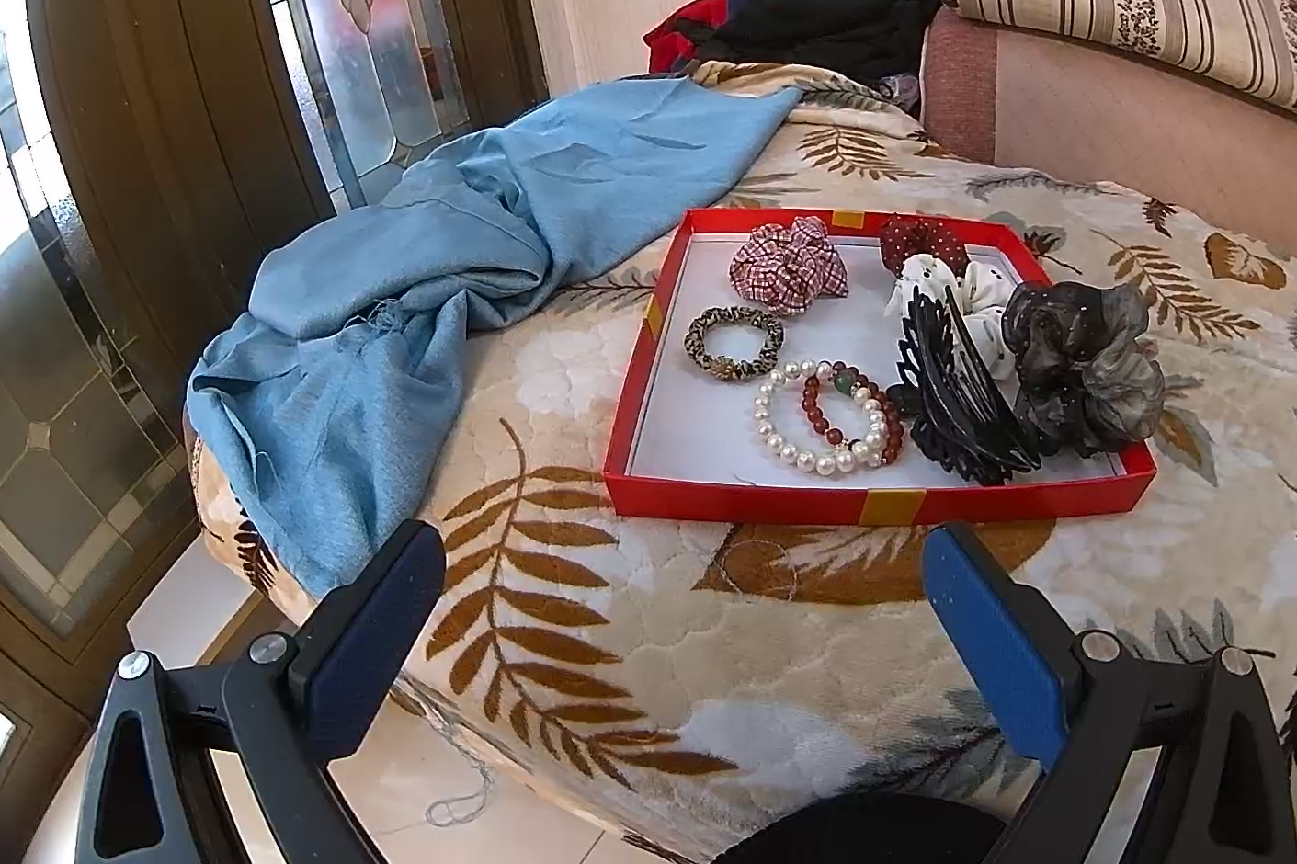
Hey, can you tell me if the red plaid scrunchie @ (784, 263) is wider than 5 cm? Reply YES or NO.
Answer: YES
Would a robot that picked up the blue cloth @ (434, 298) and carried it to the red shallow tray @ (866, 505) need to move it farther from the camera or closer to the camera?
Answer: Closer
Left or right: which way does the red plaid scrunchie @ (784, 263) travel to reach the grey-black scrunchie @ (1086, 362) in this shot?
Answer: Right
